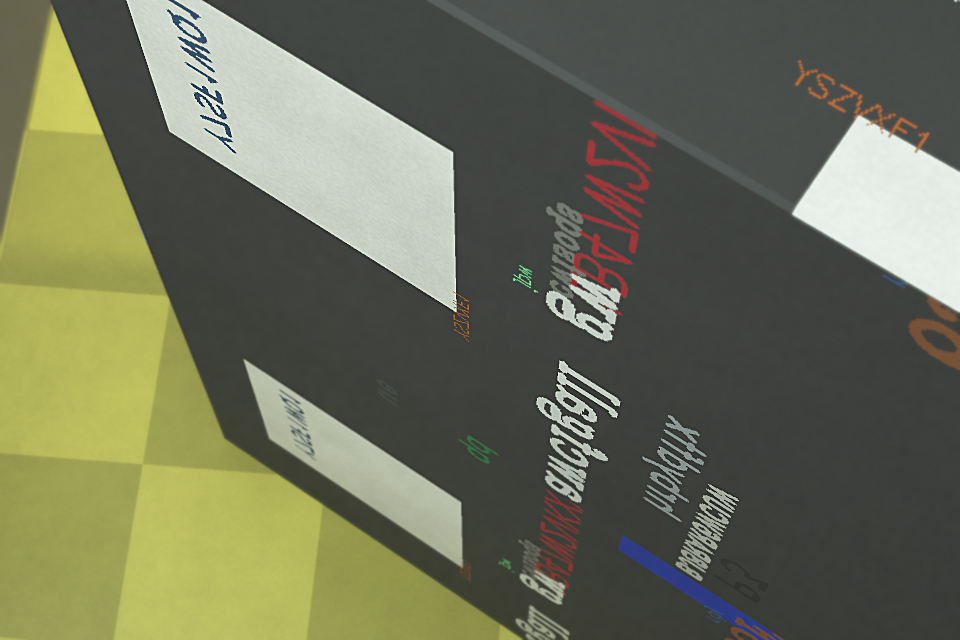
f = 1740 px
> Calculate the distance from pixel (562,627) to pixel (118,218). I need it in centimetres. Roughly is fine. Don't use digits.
eighteen centimetres
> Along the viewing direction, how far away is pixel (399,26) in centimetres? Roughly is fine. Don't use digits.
twenty-one centimetres
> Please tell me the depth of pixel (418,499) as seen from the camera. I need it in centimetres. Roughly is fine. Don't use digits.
forty centimetres
